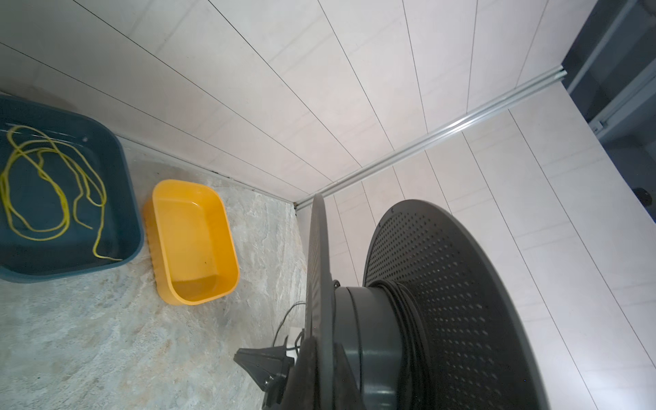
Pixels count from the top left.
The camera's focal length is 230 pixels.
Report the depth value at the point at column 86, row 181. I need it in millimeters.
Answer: Depth: 390 mm.
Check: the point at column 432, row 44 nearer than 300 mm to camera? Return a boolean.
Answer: false
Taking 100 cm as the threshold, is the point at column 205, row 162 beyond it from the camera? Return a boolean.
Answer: false
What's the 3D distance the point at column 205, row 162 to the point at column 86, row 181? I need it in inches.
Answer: Best guess: 11.5 in.
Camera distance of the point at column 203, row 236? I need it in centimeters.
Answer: Around 56.4 cm.
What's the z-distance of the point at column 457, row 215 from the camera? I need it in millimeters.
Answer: About 764 mm from the camera.
